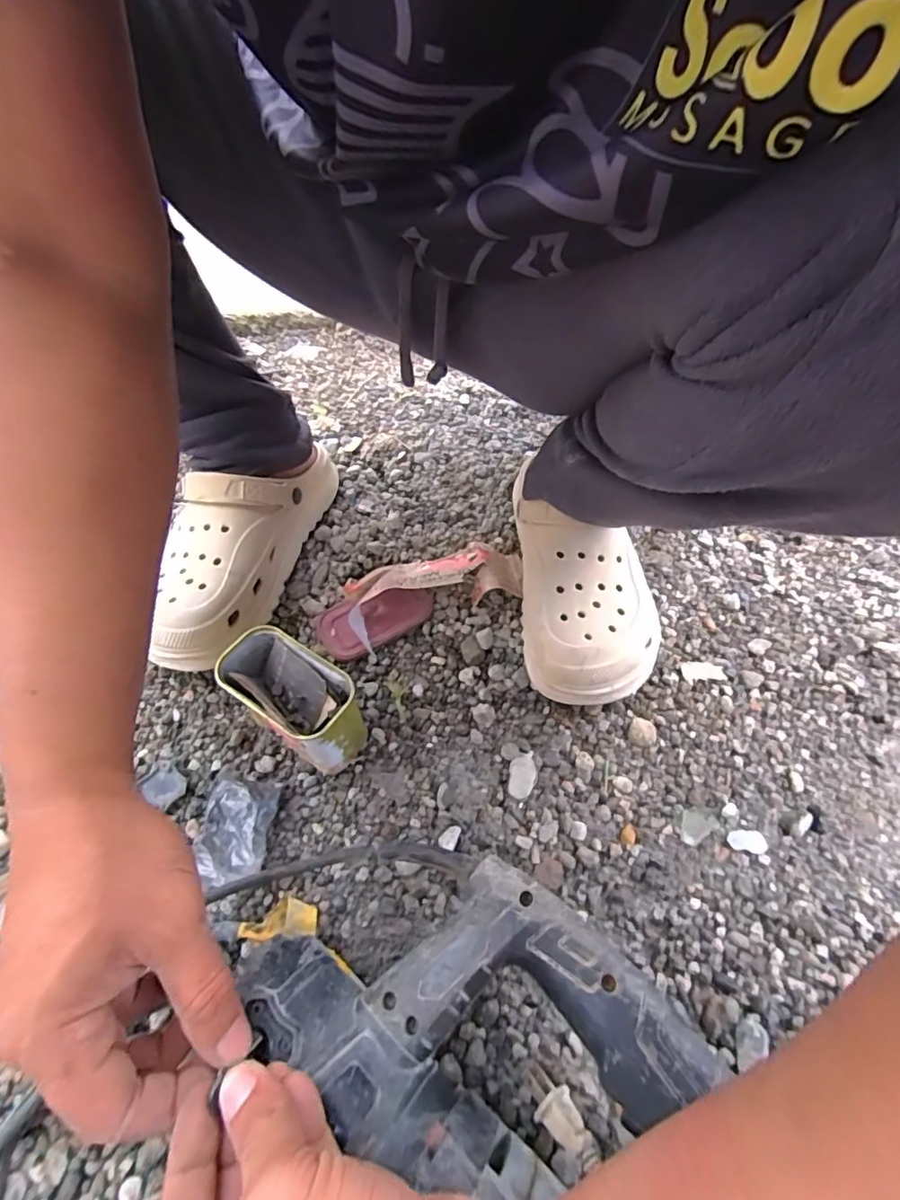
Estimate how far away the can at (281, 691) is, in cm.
40.2
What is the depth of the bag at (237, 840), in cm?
37.9
